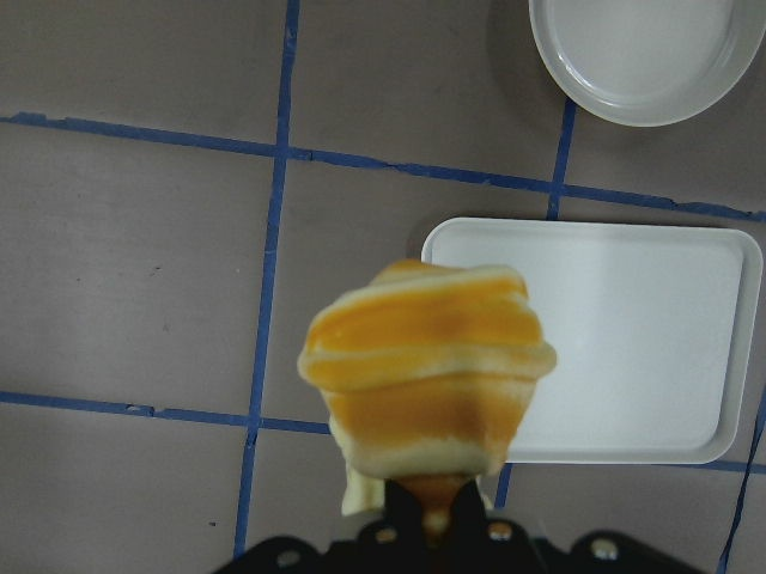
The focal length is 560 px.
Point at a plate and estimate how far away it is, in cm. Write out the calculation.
Location: (644, 307)
Endpoints: (583, 461), (593, 224)
Apparent span = √((593 - 583)² + (461 - 224)²) = 237 px
Real span ≈ 22.4 cm
Distance from the camera = focal length · real span / apparent span = 560 · 22.4 / 237 = 52.9 cm
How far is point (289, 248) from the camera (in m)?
0.478
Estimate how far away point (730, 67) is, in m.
0.460
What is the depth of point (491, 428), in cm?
13.5
